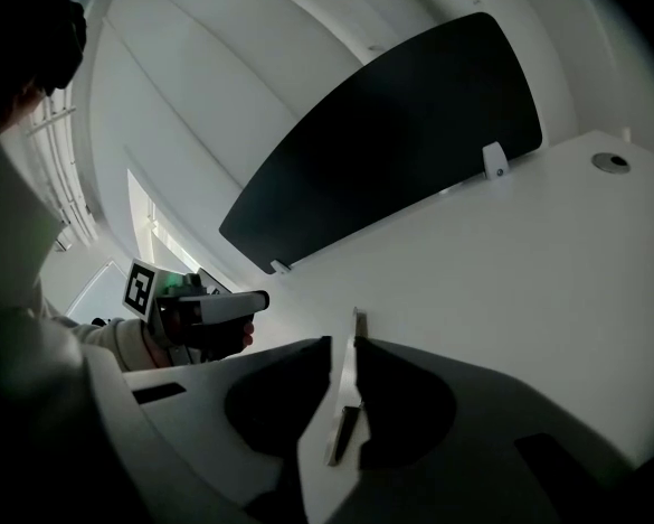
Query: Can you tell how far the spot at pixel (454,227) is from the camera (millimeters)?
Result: 214 millimeters
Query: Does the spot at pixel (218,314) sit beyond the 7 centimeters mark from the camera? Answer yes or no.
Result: yes
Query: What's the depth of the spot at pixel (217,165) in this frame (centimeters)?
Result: 48.0 centimeters
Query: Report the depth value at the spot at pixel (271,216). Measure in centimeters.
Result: 40.8 centimeters
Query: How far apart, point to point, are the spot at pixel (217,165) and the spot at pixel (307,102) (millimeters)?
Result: 379 millimeters
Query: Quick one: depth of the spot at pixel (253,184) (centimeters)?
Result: 35.0 centimeters
